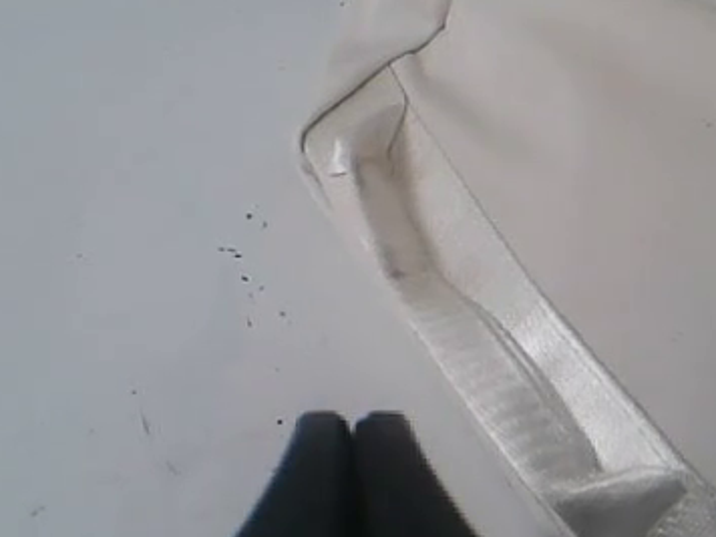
Q1. What's the depth to pixel x=206, y=143? Tell me briefly.
A1. 34.7 centimetres or so.

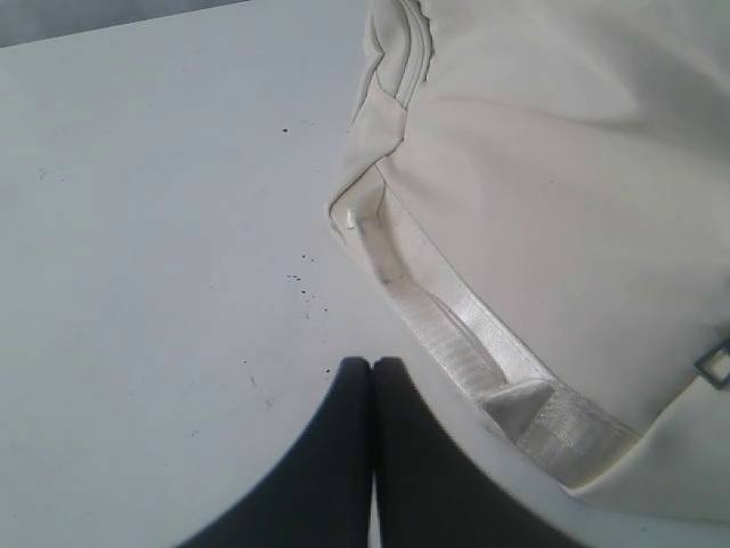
Q2. What's the depth to pixel x=451, y=434? Tell me briefly.
A2. 23.0 centimetres or so.

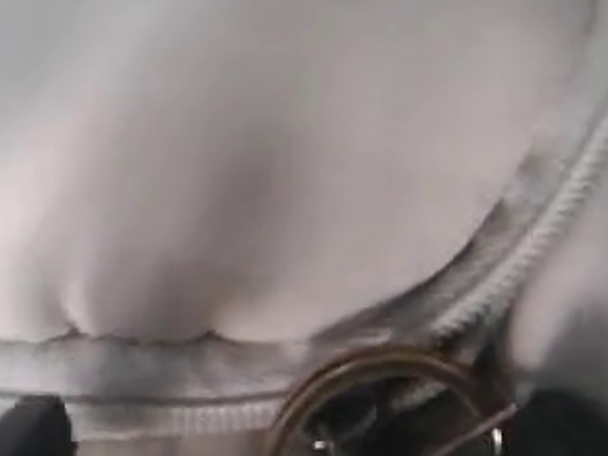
Q3. What's the depth to pixel x=492, y=224? Tell me briefly.
A3. 11.6 centimetres or so.

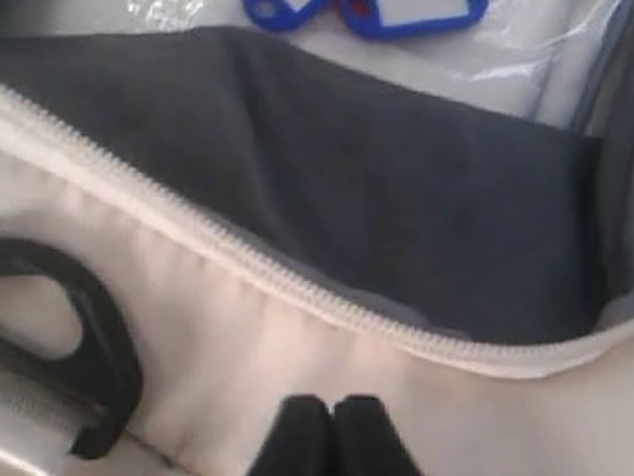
Q4. What's the depth to pixel x=469, y=84? Tell me briefly.
A4. 30.2 centimetres or so.

